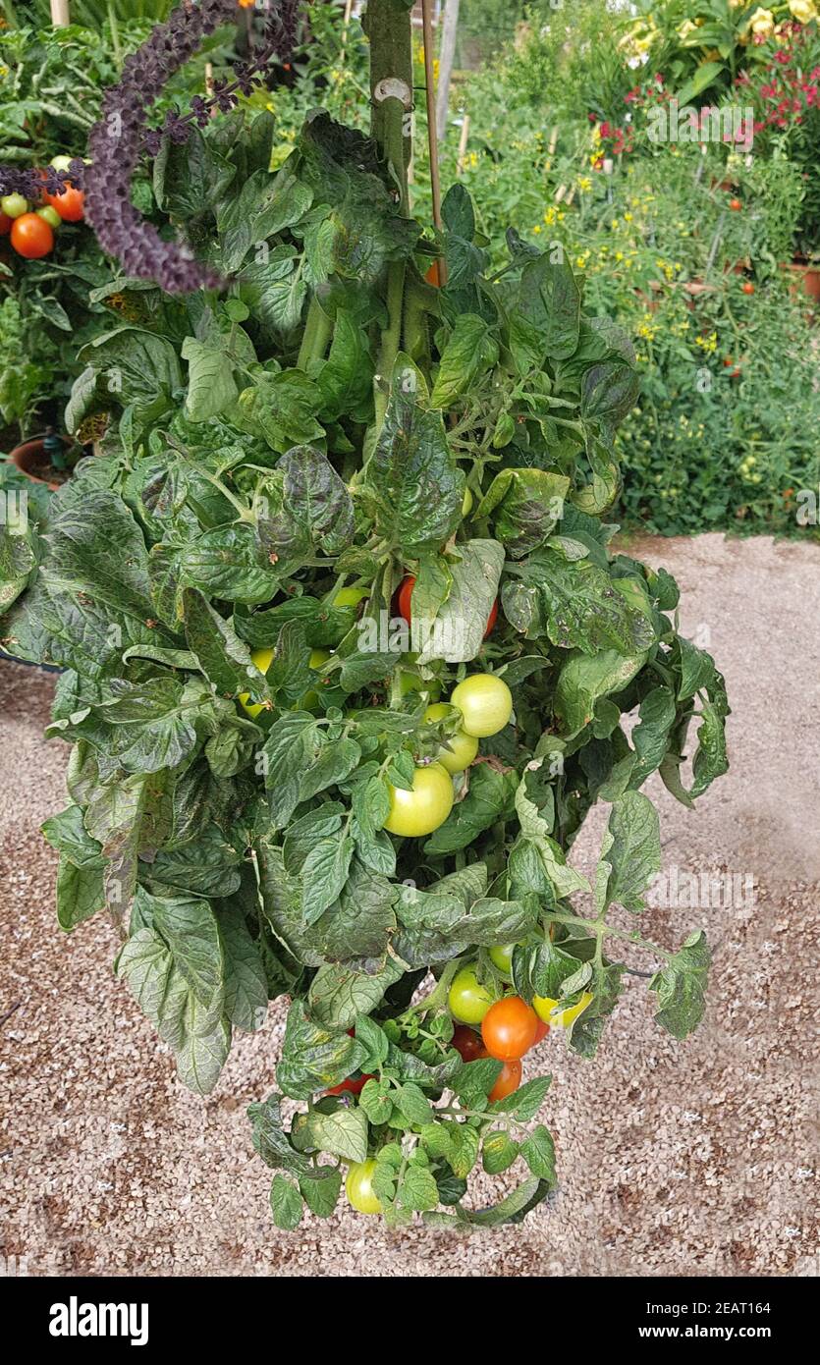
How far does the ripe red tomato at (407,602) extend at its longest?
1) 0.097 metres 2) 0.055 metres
2
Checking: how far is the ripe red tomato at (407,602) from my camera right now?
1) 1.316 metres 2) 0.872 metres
2
